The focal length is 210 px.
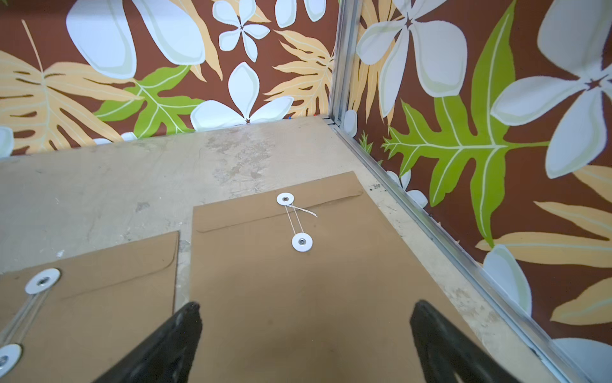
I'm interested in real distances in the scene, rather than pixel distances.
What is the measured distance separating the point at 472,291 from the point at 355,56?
45.3cm

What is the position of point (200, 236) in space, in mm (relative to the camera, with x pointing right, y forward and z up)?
(-123, 253, -50)

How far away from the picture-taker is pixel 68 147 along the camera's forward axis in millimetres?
407

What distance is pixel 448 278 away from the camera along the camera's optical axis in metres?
0.235

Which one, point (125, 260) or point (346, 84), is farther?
point (346, 84)

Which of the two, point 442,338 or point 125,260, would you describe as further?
point 125,260

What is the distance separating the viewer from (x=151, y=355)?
0.066 metres

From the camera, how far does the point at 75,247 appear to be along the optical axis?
23.8 cm

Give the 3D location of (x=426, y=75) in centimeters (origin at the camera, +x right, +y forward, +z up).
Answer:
(17.9, 31.4, 15.8)

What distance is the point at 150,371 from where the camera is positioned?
6.6cm

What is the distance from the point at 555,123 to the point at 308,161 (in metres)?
0.287

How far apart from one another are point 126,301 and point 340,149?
355 mm

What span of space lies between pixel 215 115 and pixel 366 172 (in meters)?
0.342

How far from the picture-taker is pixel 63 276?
0.704 ft

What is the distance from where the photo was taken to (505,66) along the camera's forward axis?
0.736 feet

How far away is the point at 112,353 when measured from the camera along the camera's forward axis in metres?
0.173

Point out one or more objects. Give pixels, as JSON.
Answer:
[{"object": "metal rail", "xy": [430, 225]}]

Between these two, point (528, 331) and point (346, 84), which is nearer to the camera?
point (528, 331)
